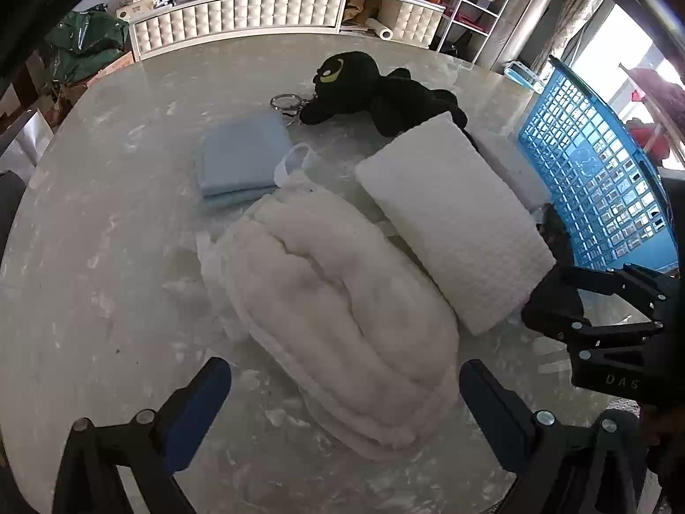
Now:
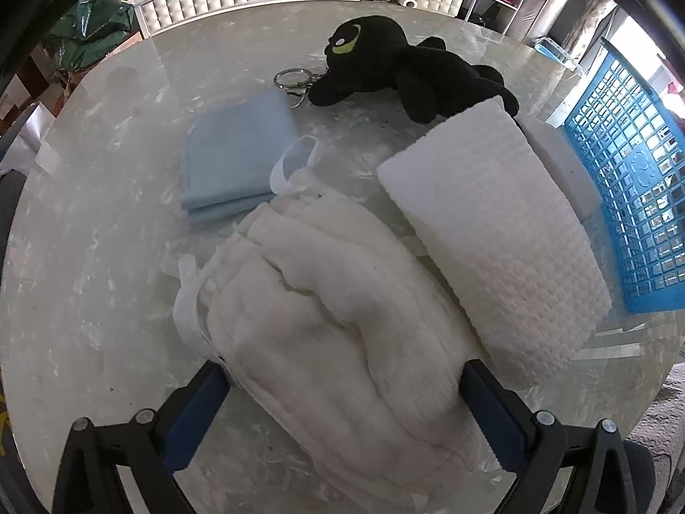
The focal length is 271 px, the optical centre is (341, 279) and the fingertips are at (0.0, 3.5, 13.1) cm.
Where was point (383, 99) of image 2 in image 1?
[359, 120]
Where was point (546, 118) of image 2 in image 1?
[503, 132]
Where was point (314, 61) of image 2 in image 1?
[303, 89]
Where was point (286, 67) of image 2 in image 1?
[280, 92]
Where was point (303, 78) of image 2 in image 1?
[295, 102]
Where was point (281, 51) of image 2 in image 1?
[274, 81]
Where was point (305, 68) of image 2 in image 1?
[296, 94]
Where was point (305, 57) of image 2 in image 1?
[296, 85]
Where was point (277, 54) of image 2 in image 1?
[271, 82]
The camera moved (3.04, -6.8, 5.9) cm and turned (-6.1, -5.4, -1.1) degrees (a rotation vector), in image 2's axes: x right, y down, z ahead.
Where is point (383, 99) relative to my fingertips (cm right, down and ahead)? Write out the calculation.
In image 1: (359, 120)
Lens distortion: too large to triangulate
Depth by eye ≈ 13.9 cm
Right of the camera ≈ 2.6 cm
Down from the camera ≈ -11.1 cm
From the fingertips = (right, down, depth) − fingertips = (2.6, -11.1, 13.9) − (0.0, 3.5, 13.1) = (2.6, -14.6, 0.8) cm
Between the fingers? no
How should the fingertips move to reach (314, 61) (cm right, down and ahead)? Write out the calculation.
In image 1: (303, 89)
Lens distortion: too large to triangulate
Depth by eye ≈ 14.4 cm
Right of the camera ≈ -1.9 cm
Down from the camera ≈ -15.3 cm
From the fingertips = (right, down, depth) − fingertips = (-1.9, -15.3, 14.4) − (0.0, 3.5, 13.1) = (-1.9, -18.8, 1.3) cm
Between the fingers? no
